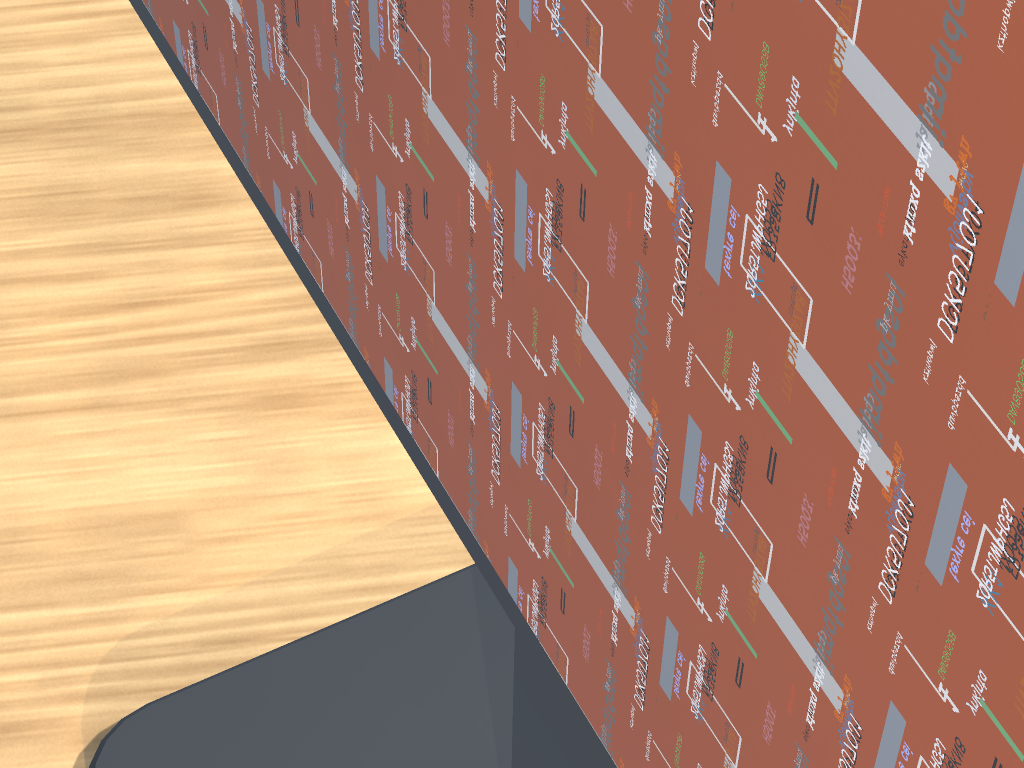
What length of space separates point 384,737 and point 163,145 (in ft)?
0.763

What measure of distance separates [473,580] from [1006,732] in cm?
37.7

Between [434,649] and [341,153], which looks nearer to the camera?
[341,153]

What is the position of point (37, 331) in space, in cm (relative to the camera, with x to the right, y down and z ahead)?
(-14.1, -1.6, 77.0)

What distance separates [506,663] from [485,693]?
0.036ft

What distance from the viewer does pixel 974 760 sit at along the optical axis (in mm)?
348

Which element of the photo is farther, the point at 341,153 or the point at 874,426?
the point at 341,153

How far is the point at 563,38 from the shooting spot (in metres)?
0.387

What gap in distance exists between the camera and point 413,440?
555 mm

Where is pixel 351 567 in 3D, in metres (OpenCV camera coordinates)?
(-0.045, 0.051, 0.719)

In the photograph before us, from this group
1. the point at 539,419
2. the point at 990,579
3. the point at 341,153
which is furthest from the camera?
the point at 341,153

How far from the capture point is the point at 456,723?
2.223 ft

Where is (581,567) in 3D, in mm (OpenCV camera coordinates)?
(13, 34, 477)

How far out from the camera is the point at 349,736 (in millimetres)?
675

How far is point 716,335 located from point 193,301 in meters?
0.421

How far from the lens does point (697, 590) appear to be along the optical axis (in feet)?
1.390

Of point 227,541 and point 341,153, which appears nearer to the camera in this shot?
point 341,153

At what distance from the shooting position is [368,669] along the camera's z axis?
27.06 inches

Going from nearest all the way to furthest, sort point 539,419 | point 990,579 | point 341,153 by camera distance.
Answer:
point 990,579, point 539,419, point 341,153

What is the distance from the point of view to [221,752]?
2.203ft

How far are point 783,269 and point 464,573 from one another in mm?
371

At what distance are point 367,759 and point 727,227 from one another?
342 millimetres

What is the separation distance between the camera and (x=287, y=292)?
780mm
